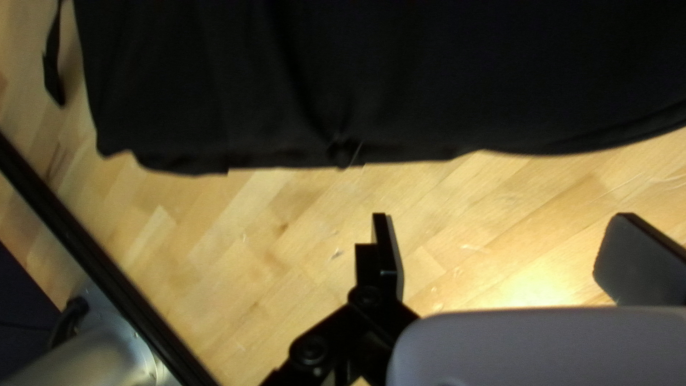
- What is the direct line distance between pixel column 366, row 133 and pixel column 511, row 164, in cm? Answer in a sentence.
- I get 10.3 centimetres.
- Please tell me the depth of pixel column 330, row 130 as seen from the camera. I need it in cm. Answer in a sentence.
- It's about 24.2 centimetres away.
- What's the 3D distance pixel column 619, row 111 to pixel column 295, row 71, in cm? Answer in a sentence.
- That's roughly 18.5 centimetres.
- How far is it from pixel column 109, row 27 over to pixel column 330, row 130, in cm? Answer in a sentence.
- I'd say 16.3 centimetres.
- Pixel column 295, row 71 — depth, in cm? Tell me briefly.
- Around 22.4 centimetres.
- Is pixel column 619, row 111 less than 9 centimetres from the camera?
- no
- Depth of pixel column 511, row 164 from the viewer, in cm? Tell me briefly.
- Around 25.5 centimetres.
